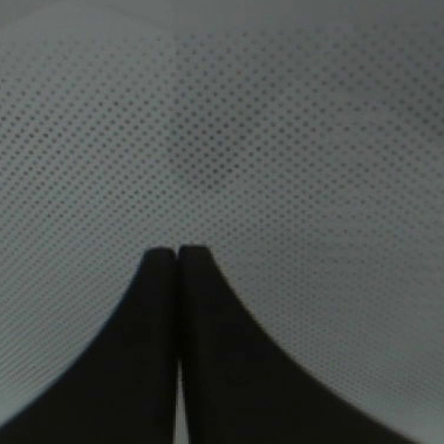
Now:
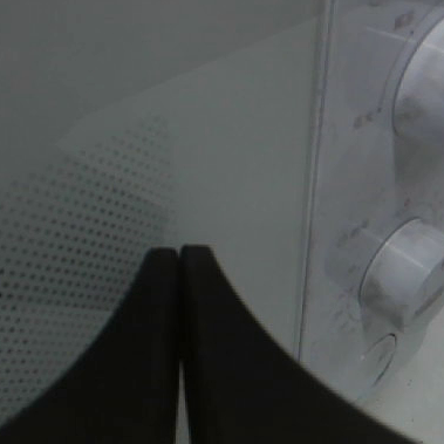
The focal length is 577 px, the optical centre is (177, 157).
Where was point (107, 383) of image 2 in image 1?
on the gripper
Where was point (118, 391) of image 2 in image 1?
on the gripper
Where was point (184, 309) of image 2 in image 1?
on the gripper
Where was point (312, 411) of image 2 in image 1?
on the gripper
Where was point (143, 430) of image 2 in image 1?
on the gripper
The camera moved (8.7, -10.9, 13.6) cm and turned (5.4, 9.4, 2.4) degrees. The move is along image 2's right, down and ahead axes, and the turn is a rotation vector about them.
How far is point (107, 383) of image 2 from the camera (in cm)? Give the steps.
In image 1: it moves with the camera, so can't triangulate
Depth ≈ 7.2 cm
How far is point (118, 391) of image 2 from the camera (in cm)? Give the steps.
In image 1: it moves with the camera, so can't triangulate
Depth ≈ 7.0 cm
